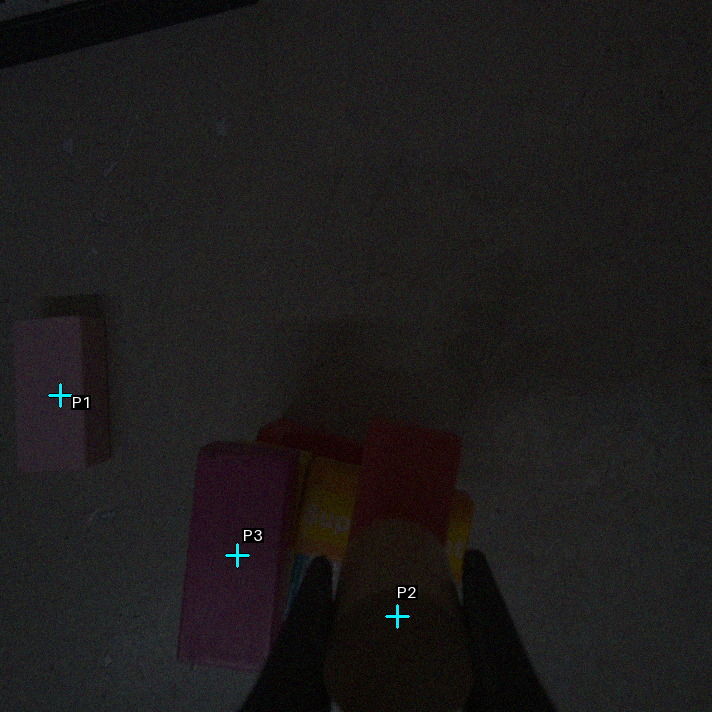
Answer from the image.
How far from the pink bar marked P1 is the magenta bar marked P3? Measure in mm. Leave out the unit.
110
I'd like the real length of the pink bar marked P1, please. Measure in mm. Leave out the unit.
60
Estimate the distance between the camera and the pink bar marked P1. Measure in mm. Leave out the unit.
167
